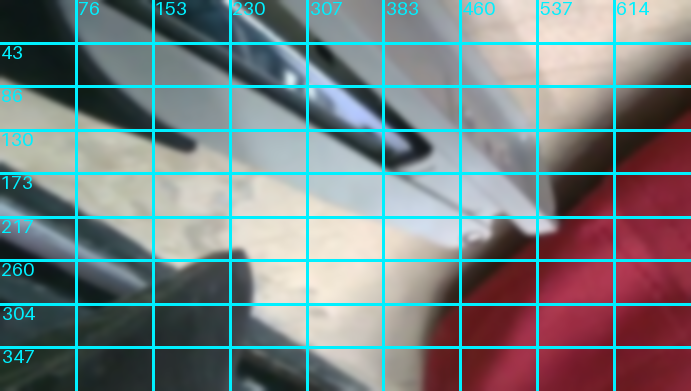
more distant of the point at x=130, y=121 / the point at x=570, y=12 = point at x=570, y=12
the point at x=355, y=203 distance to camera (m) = 0.180
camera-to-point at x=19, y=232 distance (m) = 0.216
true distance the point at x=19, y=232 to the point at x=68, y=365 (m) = 0.130
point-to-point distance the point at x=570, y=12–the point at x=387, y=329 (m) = 0.172
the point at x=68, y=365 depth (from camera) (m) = 0.097
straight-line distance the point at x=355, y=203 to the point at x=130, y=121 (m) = 0.056
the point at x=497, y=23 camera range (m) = 0.169
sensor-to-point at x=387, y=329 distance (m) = 0.307
